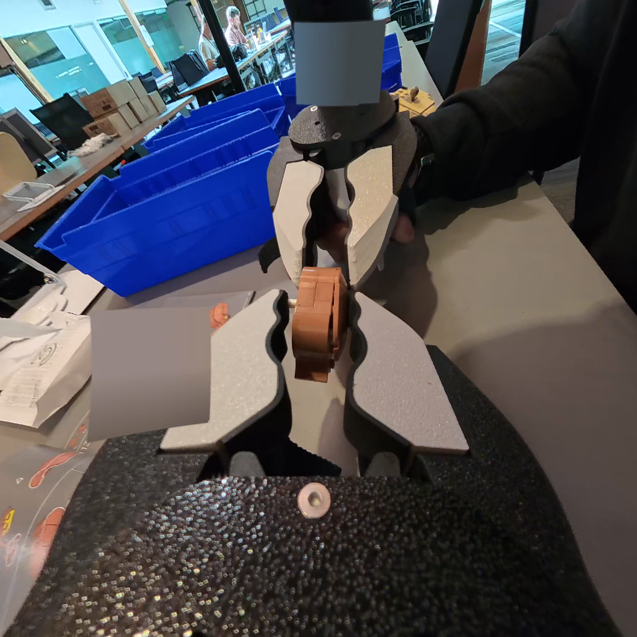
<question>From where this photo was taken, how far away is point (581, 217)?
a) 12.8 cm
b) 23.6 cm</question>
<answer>b</answer>
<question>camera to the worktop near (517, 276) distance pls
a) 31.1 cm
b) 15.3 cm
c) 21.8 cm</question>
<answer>c</answer>
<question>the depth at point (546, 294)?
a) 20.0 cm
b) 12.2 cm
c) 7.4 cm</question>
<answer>a</answer>
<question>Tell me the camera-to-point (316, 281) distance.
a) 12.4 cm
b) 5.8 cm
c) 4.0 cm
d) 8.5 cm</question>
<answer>a</answer>
